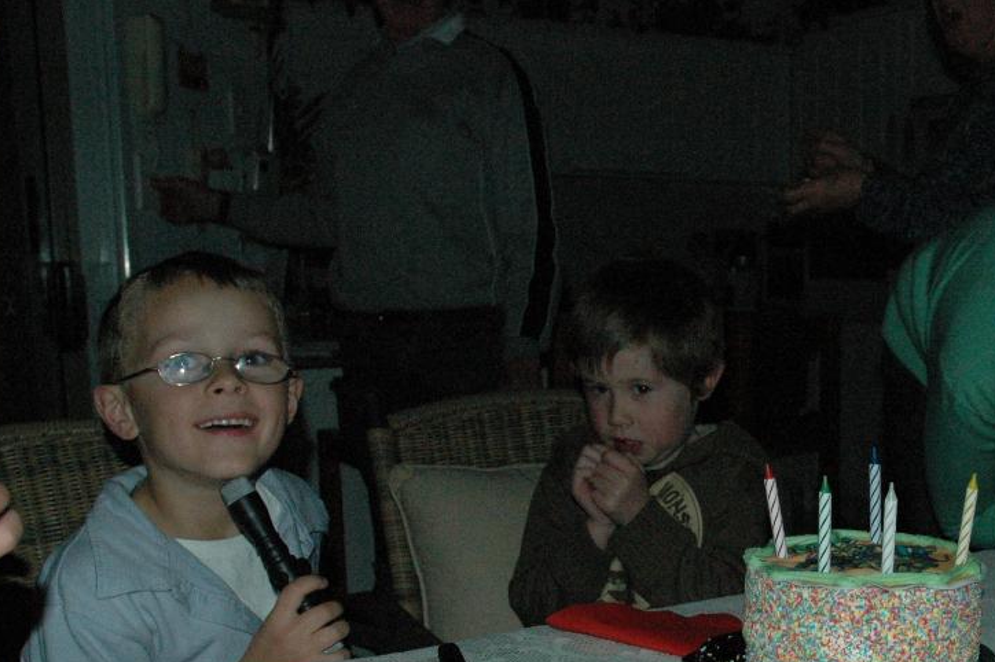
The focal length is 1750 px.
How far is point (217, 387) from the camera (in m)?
1.944
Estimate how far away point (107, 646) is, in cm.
182.0
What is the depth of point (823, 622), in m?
1.389
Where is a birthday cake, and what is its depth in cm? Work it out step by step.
Position in the image: (862, 618)
Edge pixels: (744, 620), (981, 617)
Apparent span = √((981 - 744)² + (620 - 617)²) = 237 px
Real span ≈ 19.0 cm
Distance = focal length × real span / apparent span = 1750 × 19.0 / 237 = 140.3 cm
